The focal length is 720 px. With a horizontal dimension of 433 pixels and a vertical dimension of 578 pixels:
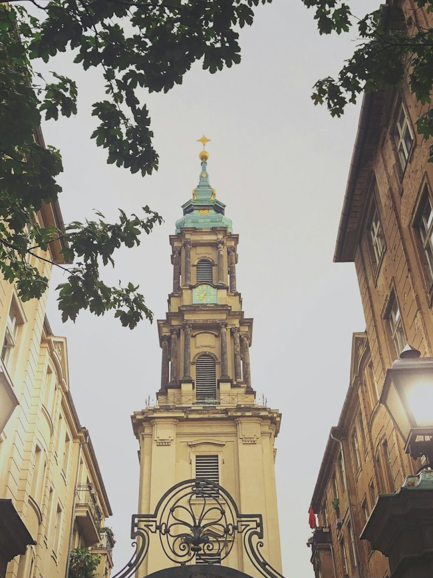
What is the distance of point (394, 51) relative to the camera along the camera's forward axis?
828 centimetres

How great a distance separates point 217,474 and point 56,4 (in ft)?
116

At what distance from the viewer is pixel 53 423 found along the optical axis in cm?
2851

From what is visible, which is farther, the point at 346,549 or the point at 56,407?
the point at 346,549

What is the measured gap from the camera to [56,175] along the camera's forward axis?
24.9 feet

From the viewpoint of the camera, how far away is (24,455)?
23.1 meters

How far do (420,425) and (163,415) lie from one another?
35132 millimetres

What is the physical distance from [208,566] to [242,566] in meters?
31.0

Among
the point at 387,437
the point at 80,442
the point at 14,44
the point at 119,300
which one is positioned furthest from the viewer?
the point at 80,442

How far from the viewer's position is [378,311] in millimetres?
22914

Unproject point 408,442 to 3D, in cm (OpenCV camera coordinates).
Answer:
(173, 138, 668)

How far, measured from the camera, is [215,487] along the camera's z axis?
777 centimetres

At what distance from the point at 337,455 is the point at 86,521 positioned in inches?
519

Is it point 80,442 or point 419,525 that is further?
point 80,442

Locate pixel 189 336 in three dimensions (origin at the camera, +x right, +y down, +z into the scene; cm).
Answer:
(-175, 309, 4742)

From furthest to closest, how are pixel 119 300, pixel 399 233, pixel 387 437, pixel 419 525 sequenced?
pixel 387 437
pixel 399 233
pixel 119 300
pixel 419 525

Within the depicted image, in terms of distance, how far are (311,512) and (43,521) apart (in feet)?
74.8

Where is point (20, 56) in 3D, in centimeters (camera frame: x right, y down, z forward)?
(-211, -250, 758)

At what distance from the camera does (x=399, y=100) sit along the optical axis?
19.2m

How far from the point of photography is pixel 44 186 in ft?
24.3

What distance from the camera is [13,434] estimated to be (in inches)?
841

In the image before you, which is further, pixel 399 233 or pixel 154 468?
pixel 154 468

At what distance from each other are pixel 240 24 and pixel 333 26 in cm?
127
